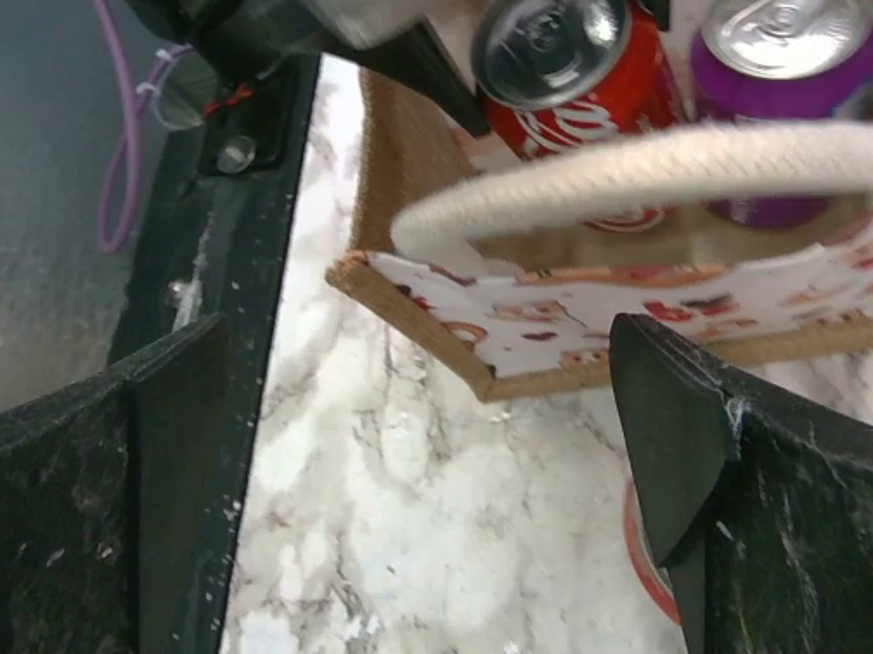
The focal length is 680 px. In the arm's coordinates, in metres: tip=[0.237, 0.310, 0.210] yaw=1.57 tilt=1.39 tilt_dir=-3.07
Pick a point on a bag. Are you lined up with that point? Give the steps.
Bag: pixel (466, 326)
Going straight down, the gripper lands at: (580, 470)
Gap right in the picture ~ -0.020 m
Gap up in the picture ~ 0.038 m
Picture right, in the arm's axes = (cos(yaw), sin(yaw)) = (cos(1.57), sin(1.57)) = (0.001, 1.000)
Picture up, in the arm's axes = (-sin(yaw), cos(yaw)) = (-1.000, 0.001)
Move = gap right * picture right + gap up * picture up = -0.020 * (0.001, 1.000) + 0.038 * (-1.000, 0.001) = (-0.038, -0.020) m
New position = tip + move = (0.237, 0.310) + (-0.038, -0.020) = (0.199, 0.290) m
Length of the move = sqrt((-0.038)**2 + (-0.020)**2) = 0.043 m
Lined up (within 0.02 m)? 0.043 >= 0.02, so no
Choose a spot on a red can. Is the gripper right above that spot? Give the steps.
Red can: pixel (562, 49)
Going straight down, the gripper lands at: (580, 470)
Gap right in the picture ~ 0.034 m (as if seen from straight overhead; perspective puts the point's pixel left of the landing spot)
Gap up in the picture ~ 0.101 m
Picture right, in the arm's axes = (cos(yaw), sin(yaw)) = (cos(1.57), sin(1.57)) = (0.001, 1.000)
Picture up, in the arm's axes = (-sin(yaw), cos(yaw)) = (-1.000, 0.001)
Move = gap right * picture right + gap up * picture up = 0.034 * (0.001, 1.000) + 0.101 * (-1.000, 0.001) = (-0.101, 0.034) m
New position = tip + move = (0.237, 0.310) + (-0.101, 0.034) = (0.136, 0.344) m
Length of the move = sqrt((-0.101)**2 + 0.034**2) = 0.107 m
Lined up (within 0.02 m)? 0.107 >= 0.02, so no
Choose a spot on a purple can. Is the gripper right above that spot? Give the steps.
Purple can: pixel (787, 32)
Going straight down, the gripper lands at: (580, 470)
Gap right in the picture ~ 0.108 m
Gap up in the picture ~ 0.123 m
Picture right, in the arm's axes = (cos(yaw), sin(yaw)) = (cos(1.57), sin(1.57)) = (0.001, 1.000)
Picture up, in the arm's axes = (-sin(yaw), cos(yaw)) = (-1.000, 0.001)
Move = gap right * picture right + gap up * picture up = 0.108 * (0.001, 1.000) + 0.123 * (-1.000, 0.001) = (-0.123, 0.108) m
New position = tip + move = (0.237, 0.310) + (-0.123, 0.108) = (0.114, 0.418) m
Length of the move = sqrt((-0.123)**2 + 0.108**2) = 0.164 m
Lined up (within 0.02 m)? 0.164 >= 0.02, so no
